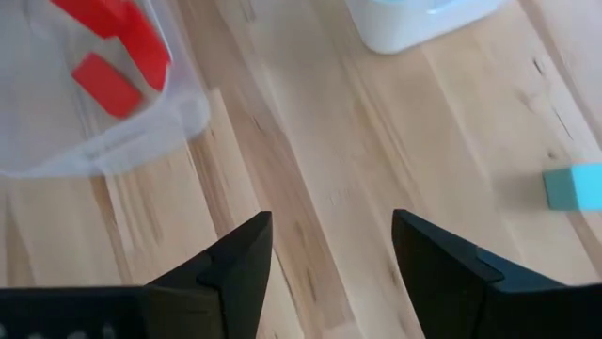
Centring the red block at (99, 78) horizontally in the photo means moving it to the right.
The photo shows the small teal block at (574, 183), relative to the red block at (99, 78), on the right.
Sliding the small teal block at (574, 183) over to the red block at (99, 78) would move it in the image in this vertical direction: up.
